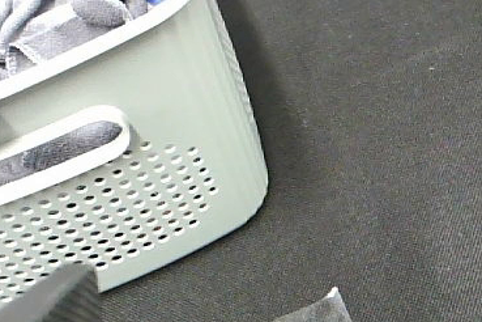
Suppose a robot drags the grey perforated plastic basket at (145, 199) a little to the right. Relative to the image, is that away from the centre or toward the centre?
toward the centre
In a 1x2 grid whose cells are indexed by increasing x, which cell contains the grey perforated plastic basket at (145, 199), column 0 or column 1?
column 0
